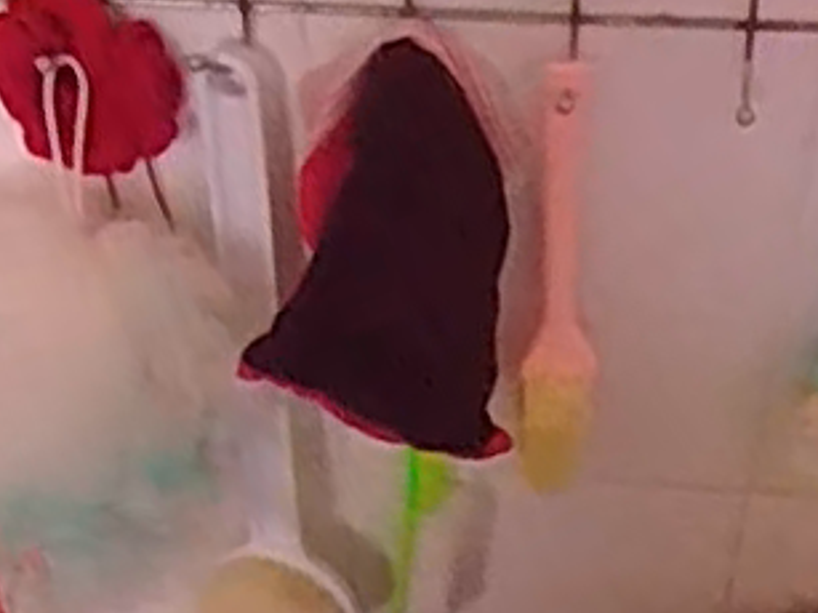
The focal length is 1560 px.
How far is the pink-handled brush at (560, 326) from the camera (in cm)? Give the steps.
Edges: (557, 64), (557, 488)
Actual size parallel to the image plane: about 17.2 cm
Size in the image = 488 - 64 = 424 px
Depth = focal length * actual size / size in the image = 1560 * 17.2 / 424 = 63.3 cm
